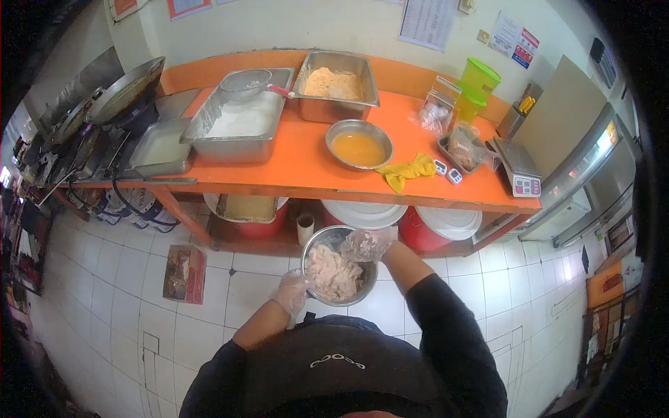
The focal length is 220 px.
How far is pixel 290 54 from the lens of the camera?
91.6 centimetres

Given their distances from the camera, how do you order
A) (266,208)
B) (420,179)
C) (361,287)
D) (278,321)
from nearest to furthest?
(278,321), (361,287), (420,179), (266,208)

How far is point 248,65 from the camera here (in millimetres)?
916

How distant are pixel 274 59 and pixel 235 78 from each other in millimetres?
269

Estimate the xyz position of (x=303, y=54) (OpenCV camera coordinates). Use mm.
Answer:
(-91, -807, 909)

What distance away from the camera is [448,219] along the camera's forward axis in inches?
39.79

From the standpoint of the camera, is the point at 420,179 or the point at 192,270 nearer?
the point at 420,179

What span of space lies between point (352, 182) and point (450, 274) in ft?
4.148

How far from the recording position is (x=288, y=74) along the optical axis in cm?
78.3

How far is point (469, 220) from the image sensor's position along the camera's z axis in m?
1.011

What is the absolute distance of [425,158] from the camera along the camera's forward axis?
2.440 ft

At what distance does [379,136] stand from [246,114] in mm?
561

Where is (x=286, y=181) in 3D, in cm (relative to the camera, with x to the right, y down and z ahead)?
(-11.0, -8.4, 68.2)

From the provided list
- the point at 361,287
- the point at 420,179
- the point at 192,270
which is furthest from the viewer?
the point at 192,270

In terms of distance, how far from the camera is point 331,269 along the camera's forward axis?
1.644 ft

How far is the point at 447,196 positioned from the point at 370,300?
0.883 meters

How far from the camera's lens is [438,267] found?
1.393 meters

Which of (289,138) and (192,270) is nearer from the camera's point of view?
(289,138)

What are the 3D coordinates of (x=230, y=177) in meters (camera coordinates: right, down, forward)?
(-0.303, -0.103, 0.666)

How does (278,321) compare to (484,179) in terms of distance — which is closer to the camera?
(278,321)

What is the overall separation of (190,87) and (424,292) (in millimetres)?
1373

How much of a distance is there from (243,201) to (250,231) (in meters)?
0.399

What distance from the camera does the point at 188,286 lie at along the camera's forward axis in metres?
1.066
